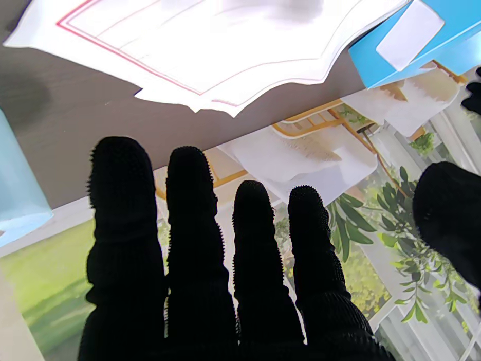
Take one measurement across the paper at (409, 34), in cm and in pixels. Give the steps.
True size ≈ 4.1 cm
Opposite edges: (396, 23), (423, 47)
Apparent size = sqrt((423 - 396)^2 + (47 - 23)^2) = 36 px
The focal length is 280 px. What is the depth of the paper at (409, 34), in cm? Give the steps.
Distance from the camera = focal length * true size / apparent size = 280 * 4.1 / 36 = 31.9 cm
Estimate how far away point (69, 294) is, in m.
0.39
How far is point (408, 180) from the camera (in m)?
0.73
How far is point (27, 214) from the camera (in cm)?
12.5
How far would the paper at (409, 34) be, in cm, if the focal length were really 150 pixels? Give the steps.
Distance from the camera = focal length * true size / apparent size = 150 * 4.1 / 36 = 17.1 cm
